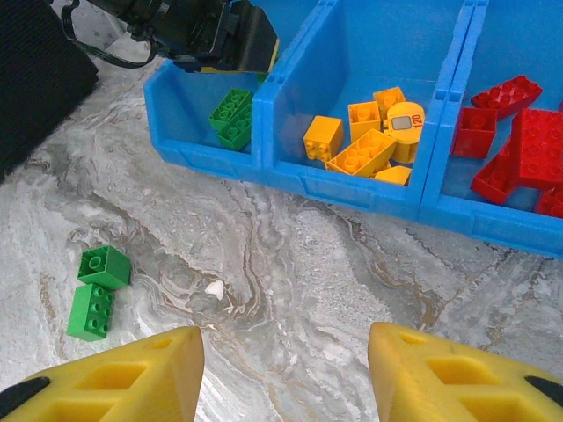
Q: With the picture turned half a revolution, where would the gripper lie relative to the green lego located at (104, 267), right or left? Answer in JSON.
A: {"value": "left"}
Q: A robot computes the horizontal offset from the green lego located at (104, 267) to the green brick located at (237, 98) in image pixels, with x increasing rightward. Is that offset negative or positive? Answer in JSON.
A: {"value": "positive"}
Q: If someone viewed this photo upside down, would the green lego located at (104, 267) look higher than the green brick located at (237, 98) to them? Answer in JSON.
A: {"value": "yes"}
